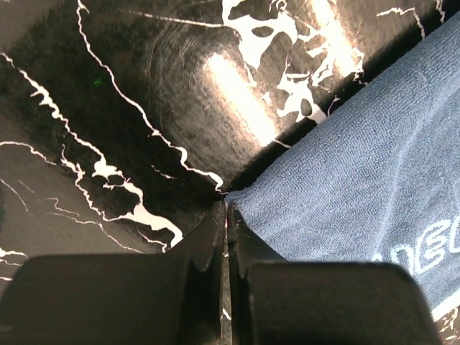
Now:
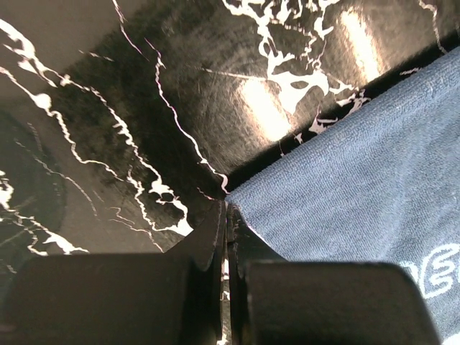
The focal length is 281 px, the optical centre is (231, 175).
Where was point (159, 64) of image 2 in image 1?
[80, 7]
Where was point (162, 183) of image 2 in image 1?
[107, 164]
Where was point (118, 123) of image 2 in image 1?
[36, 90]
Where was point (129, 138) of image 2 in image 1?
[54, 109]
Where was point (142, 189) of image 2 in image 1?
[83, 173]
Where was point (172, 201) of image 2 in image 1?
[123, 184]
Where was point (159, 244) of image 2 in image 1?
[114, 235]
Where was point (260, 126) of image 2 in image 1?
[220, 85]
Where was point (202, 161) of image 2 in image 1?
[153, 133]
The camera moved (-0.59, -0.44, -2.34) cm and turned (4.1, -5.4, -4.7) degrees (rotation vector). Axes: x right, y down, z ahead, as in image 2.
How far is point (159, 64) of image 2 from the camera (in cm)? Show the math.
In image 1: (80, 7)
Lens distortion: small
With the camera's turn undone = (80, 7) rotated by (-4.1, 5.4, 4.7) degrees = (130, 30)
Shift in y = 30 - 64 = -34 px
Pixels from centre = 30 - 175 = -145 px
Depth = (focal length * move down - pixels from centre * move ahead) / shift = (281 * (-0.44) - (-145) * (-2.34)) / (-34) = (-123.64 - 339.3) / (-34) = -462.94 / (-34) = 13.6 cm
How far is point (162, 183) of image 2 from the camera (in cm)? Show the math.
In image 1: (107, 164)
Lens distortion: small
With the camera's turn undone = (107, 164) rotated by (-4.1, 5.4, 4.7) degrees = (138, 175)
Shift in x = 138 - 162 = -24 px
Pixels from centre = 138 - 231 = -93 px
Depth = (focal length * move right - pixels from centre * move ahead) / shift = (281 * (-0.59) - (-93) * (-2.34)) / (-24) = (-165.79 - 217.62) / (-24) = -383.41 / (-24) = 16.0 cm
